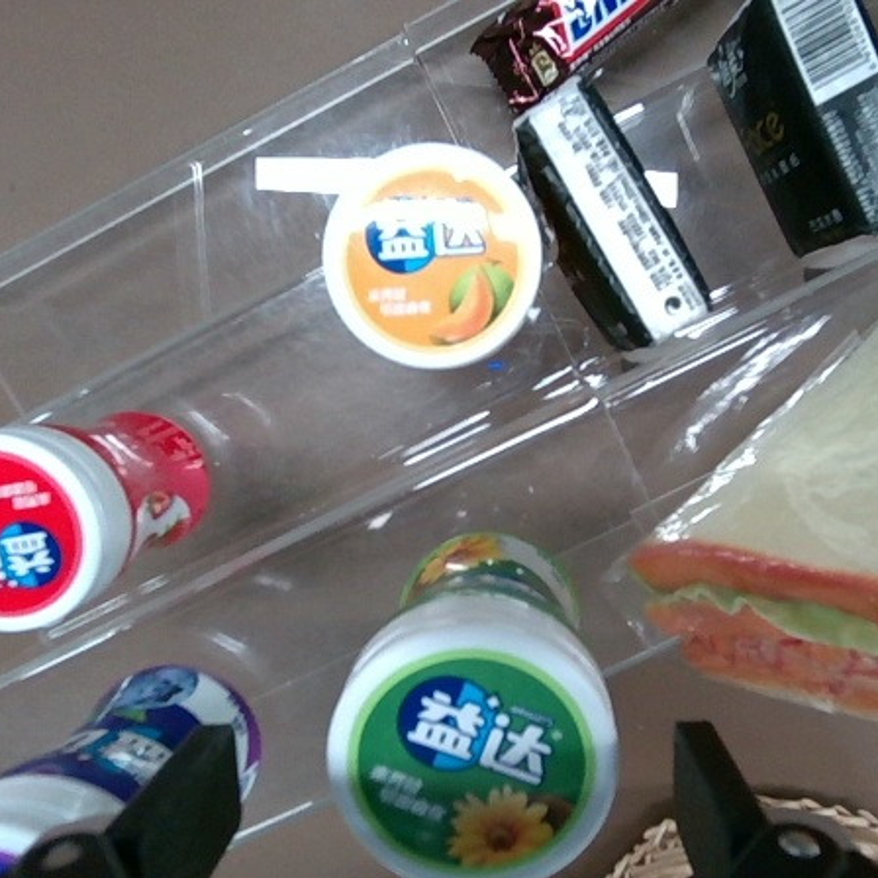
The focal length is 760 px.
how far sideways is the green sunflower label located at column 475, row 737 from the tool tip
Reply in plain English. 0.3 cm right, roughly.
